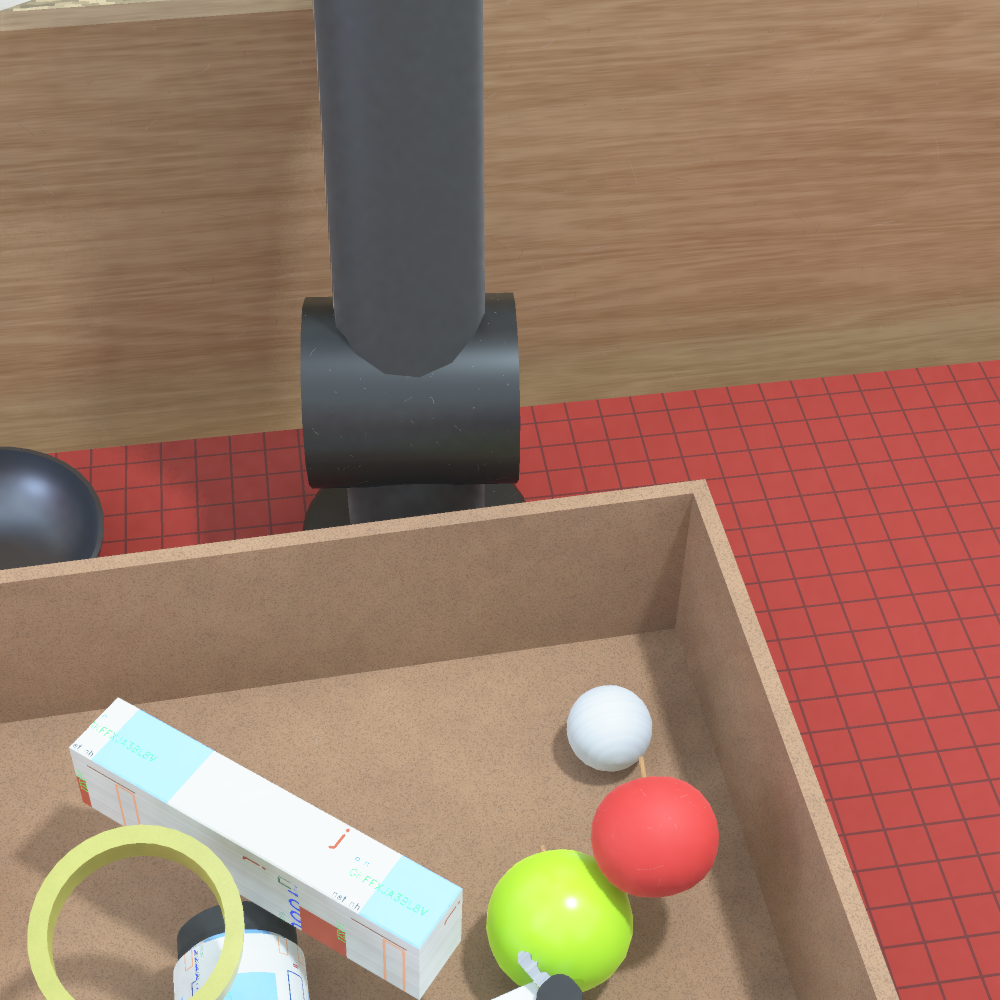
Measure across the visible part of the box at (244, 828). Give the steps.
Physical size ≈ 20.7 cm
Opposite edges: (83, 734), (453, 951)
Size in pixels = √((453 - 83)² + (951 - 734)²) = 429 px
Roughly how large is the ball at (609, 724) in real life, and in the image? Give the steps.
Physical size ≈ 4.6 cm
Opposite edges: (609, 685), (609, 770)
Size in pixels = 770 - 685 = 85 px
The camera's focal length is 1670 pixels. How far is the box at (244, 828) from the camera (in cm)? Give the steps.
Depth = focal length × physical size / size in pixels = 1670 × 20.7 / 429 = 80.6 cm
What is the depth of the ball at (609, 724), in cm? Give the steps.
Depth = focal length × physical size / size in pixels = 1670 × 4.6 / 85 = 90.4 cm
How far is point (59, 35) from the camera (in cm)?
92.2
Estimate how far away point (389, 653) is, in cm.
96.1
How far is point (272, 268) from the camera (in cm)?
106.0
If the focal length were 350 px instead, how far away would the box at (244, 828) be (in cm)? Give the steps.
Depth = focal length × physical size / size in pixels = 350 × 20.7 / 429 = 16.9 cm
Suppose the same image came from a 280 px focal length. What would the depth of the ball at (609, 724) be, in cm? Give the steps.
Depth = focal length × physical size / size in pixels = 280 × 4.6 / 85 = 15.2 cm
